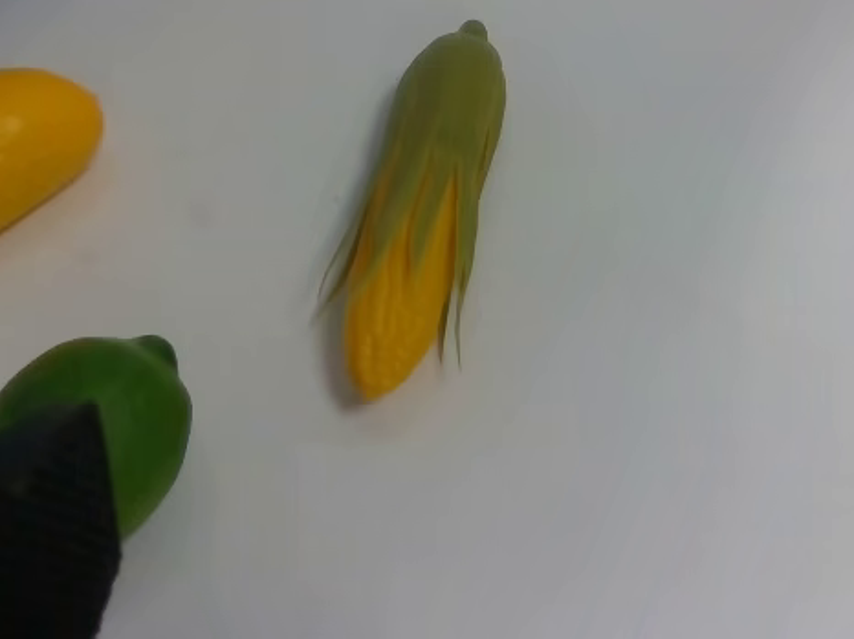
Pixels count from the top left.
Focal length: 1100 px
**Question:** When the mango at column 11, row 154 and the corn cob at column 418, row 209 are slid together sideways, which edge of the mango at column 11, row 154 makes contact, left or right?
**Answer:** Right.

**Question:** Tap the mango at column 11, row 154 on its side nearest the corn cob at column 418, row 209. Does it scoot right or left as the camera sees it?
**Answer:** Left.

